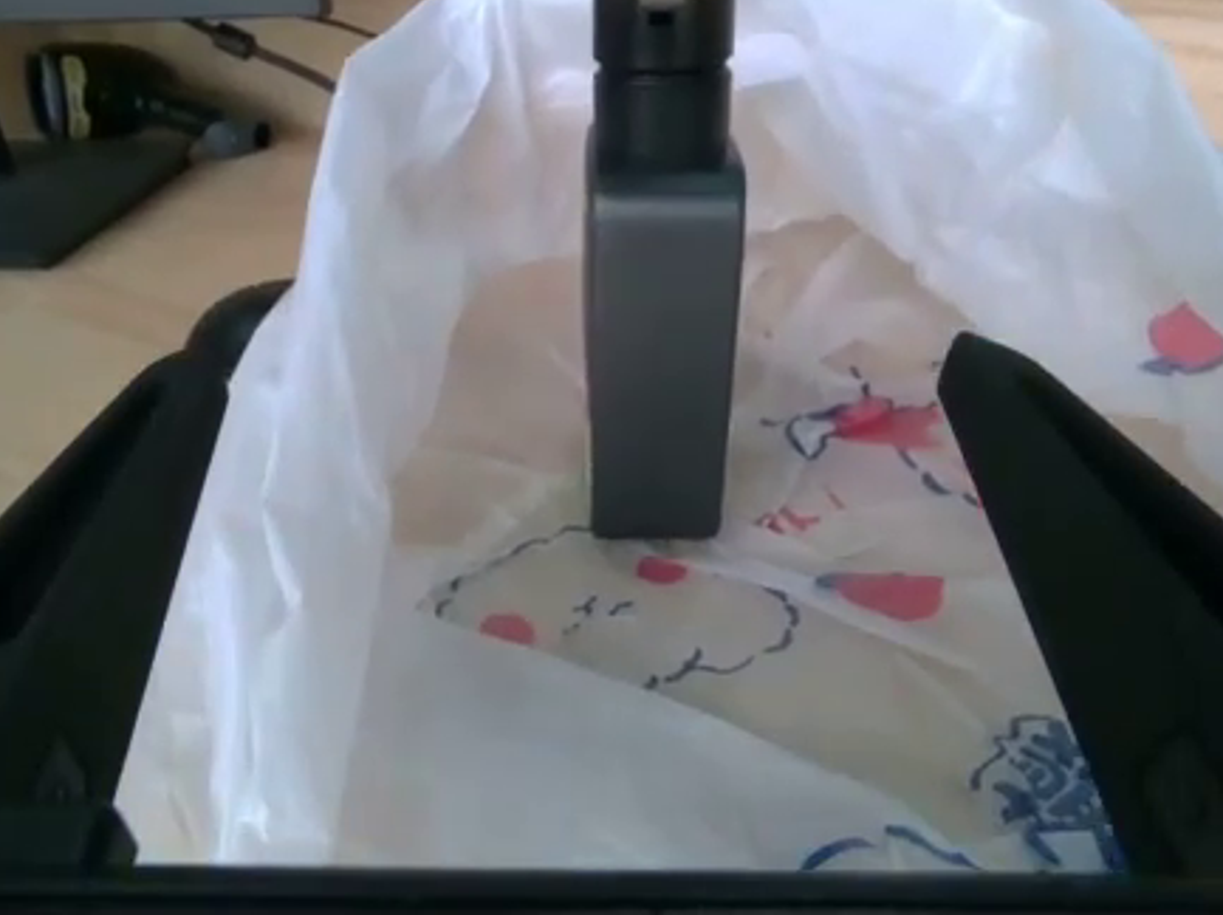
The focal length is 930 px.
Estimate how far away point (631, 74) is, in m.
0.219
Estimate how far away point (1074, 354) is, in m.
0.289
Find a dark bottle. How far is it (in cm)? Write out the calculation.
Position in the image: (667, 176)
Endpoints: (586, 258), (741, 258)
Apparent size = 741 - 586 = 155 px
Actual size: about 3.8 cm
Depth = focal length * actual size / apparent size = 930 * 3.8 / 155 = 22.8 cm
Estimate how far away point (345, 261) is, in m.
0.253
